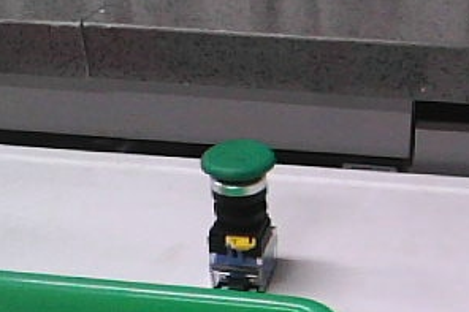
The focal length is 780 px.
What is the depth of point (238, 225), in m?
0.405
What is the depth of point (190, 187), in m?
0.532
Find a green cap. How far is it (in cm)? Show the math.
Position in the image: (236, 160)
Endpoints: (202, 161), (274, 161)
Apparent size = 274 - 202 = 72 px
True size ≈ 3.7 cm
Depth = focal length · true size / apparent size = 780 · 3.7 / 72 = 40.1 cm
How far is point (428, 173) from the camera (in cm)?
55.8
